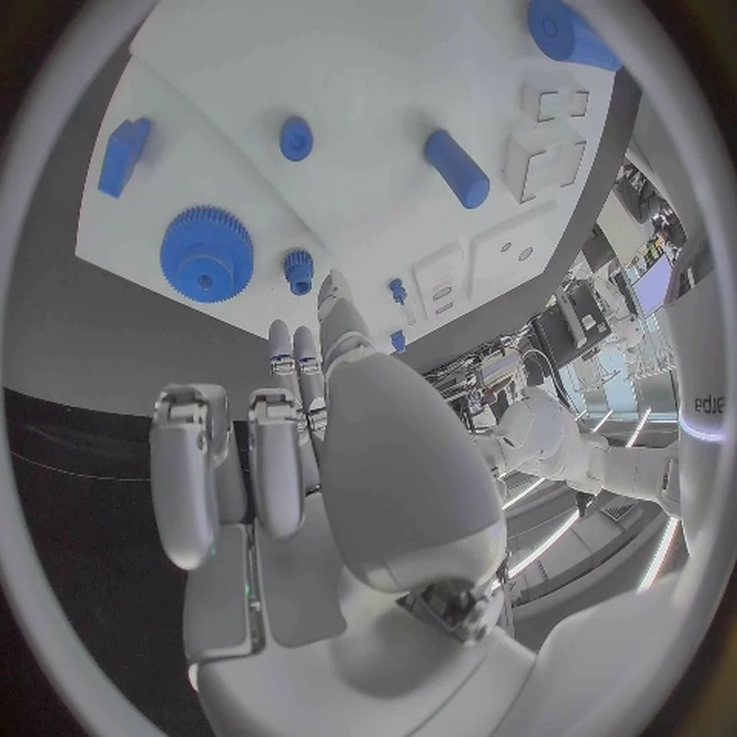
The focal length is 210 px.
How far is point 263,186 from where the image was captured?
88 mm

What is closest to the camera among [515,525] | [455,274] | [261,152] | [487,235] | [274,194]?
[261,152]

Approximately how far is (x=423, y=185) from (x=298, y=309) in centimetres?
13.8

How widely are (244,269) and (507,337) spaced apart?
716 millimetres

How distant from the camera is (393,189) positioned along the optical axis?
10.3cm

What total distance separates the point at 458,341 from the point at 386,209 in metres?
0.401

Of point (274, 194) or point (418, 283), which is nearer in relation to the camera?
point (274, 194)

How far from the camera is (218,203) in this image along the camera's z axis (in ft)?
0.277

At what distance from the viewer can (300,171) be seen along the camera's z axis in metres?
0.080

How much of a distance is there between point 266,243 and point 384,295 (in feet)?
0.429

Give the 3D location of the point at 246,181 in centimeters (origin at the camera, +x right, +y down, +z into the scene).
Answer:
(-6.1, -7.9, 8.2)

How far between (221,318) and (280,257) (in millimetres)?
80

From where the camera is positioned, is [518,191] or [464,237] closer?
[518,191]

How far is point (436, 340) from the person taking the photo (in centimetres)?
39.7

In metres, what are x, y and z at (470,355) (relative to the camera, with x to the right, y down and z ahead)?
(0.347, -0.035, 0.605)

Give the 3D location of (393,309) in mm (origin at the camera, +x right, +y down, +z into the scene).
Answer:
(39, -58, 246)

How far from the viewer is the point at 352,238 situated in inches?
5.06

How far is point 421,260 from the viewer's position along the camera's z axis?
181 mm

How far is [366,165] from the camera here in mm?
87

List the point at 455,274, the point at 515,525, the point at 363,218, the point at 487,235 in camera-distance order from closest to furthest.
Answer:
the point at 363,218, the point at 487,235, the point at 455,274, the point at 515,525

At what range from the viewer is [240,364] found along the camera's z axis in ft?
0.797

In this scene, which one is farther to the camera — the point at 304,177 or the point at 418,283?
the point at 418,283

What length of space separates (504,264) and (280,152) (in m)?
0.257
